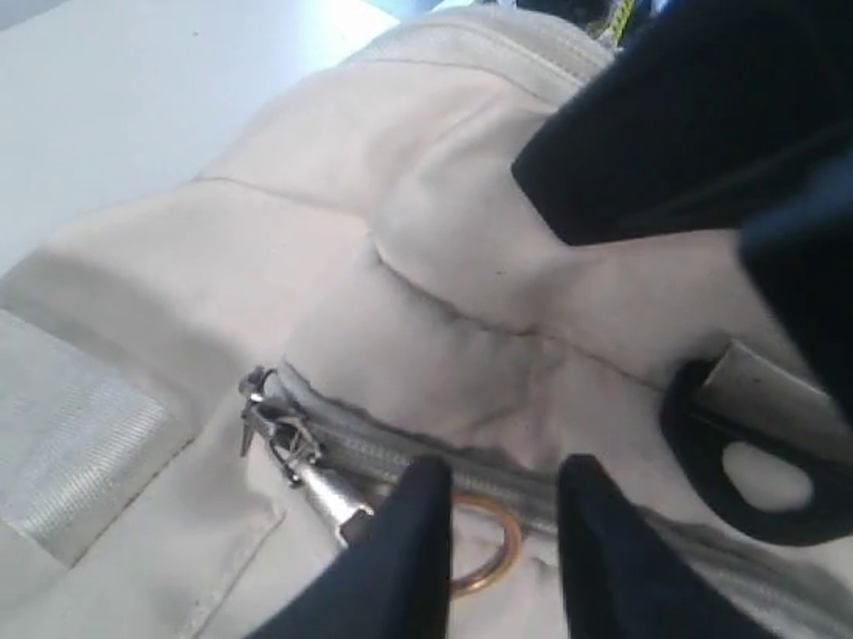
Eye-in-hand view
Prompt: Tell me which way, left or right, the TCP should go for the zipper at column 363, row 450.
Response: left

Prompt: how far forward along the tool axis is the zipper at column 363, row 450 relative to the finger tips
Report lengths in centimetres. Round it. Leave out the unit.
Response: 4

